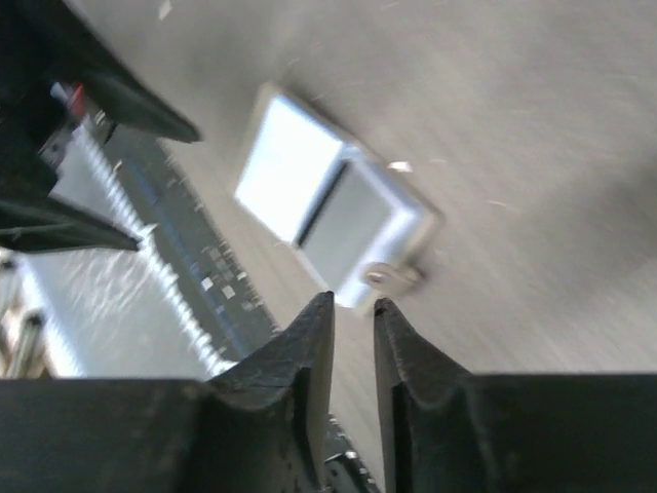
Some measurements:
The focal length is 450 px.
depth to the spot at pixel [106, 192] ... 546 mm
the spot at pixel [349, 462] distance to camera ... 375 mm
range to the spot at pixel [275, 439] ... 65 mm
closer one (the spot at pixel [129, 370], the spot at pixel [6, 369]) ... the spot at pixel [129, 370]
